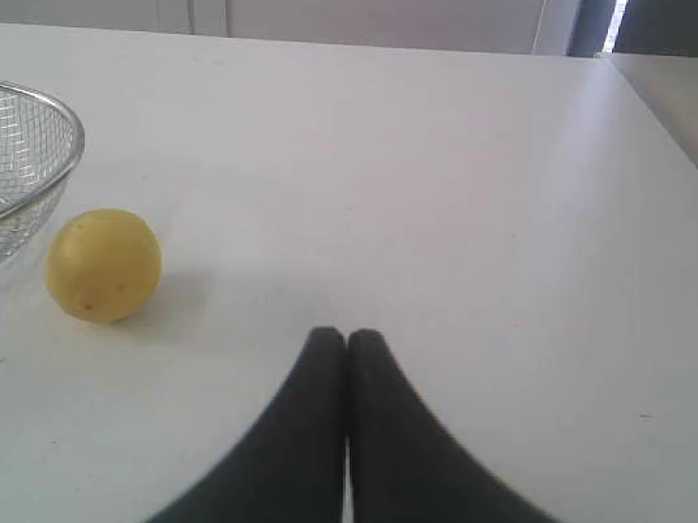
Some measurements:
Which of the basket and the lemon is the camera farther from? basket
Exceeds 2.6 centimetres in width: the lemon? yes
